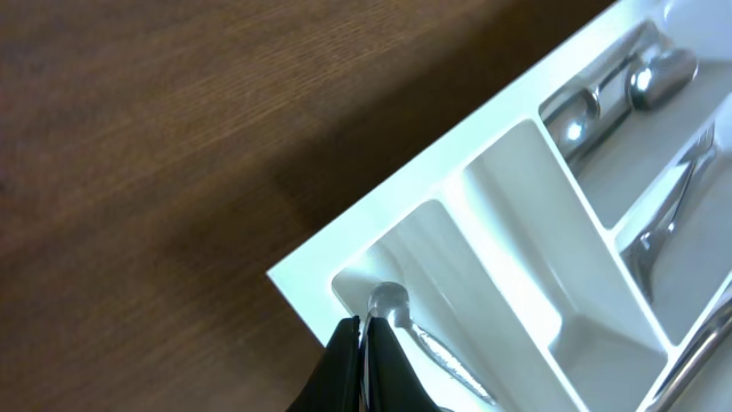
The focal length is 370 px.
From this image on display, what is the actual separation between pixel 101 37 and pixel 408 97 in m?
0.18

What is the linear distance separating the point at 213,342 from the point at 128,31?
0.17m

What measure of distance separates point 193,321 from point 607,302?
0.27 metres

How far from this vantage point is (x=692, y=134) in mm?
290

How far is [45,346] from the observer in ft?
0.57

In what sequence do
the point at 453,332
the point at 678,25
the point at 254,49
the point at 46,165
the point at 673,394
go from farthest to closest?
the point at 678,25
the point at 673,394
the point at 453,332
the point at 254,49
the point at 46,165

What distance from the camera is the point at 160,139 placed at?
196 mm

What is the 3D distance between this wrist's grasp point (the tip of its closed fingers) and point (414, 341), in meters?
0.15

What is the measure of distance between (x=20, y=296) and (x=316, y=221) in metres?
0.14

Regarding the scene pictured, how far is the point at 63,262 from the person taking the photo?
0.18 meters

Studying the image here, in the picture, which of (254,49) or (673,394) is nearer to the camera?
(254,49)

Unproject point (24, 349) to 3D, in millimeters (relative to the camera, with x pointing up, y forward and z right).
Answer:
(-66, 170, -158)

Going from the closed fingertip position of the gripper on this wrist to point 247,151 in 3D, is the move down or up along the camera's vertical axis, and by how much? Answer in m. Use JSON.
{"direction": "up", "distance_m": 0.065}

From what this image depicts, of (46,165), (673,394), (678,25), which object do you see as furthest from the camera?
(678,25)

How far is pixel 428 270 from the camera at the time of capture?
0.801 ft

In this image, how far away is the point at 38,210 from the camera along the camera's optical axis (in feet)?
0.57

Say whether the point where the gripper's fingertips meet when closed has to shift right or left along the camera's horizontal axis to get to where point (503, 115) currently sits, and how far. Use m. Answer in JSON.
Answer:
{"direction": "right", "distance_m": 0.079}

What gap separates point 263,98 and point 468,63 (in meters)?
0.15

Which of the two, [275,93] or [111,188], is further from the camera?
[275,93]

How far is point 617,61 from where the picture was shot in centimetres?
31.1

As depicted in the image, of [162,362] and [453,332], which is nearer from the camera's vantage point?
[162,362]

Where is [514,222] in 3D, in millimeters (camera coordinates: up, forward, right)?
(-12, 271, 107)

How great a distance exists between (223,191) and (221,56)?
3.04 inches

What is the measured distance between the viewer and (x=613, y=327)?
0.27m

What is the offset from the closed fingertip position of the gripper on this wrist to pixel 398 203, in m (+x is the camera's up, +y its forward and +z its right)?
(0.035, 0.090, 0.016)

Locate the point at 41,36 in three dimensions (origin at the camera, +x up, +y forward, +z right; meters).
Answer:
(0.085, 0.183, -0.162)

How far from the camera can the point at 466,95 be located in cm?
26.7
